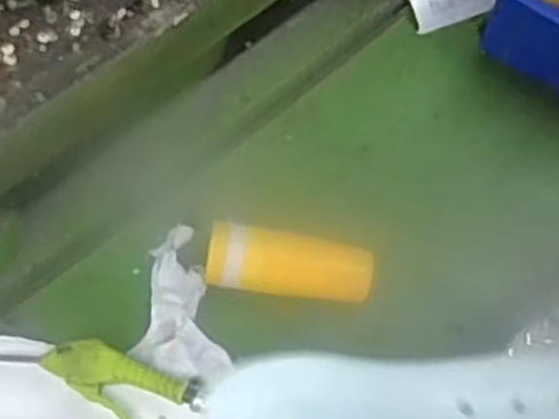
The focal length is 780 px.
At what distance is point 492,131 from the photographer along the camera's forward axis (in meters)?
0.892

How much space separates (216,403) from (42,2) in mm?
290

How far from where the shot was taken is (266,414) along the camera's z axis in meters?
0.540

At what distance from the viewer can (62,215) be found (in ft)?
2.393

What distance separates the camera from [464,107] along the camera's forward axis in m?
0.888

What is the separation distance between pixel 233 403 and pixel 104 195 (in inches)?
11.32

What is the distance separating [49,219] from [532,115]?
0.562m

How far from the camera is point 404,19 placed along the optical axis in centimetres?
87.8

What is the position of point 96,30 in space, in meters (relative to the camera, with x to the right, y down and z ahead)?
(-0.112, -0.108, 0.482)

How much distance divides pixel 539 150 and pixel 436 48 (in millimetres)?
165

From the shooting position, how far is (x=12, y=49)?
47.0cm

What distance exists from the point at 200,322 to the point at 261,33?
0.987 ft

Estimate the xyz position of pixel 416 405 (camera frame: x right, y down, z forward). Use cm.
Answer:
(9.1, 13.0, 50.9)

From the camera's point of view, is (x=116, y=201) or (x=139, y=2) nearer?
(x=139, y=2)

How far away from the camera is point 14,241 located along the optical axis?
0.700 m

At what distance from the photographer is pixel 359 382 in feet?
1.748

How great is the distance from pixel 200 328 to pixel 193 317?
13 millimetres

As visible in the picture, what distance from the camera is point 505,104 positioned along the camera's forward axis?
0.927 metres

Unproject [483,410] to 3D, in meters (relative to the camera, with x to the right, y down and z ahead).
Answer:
(0.129, 0.128, 0.489)
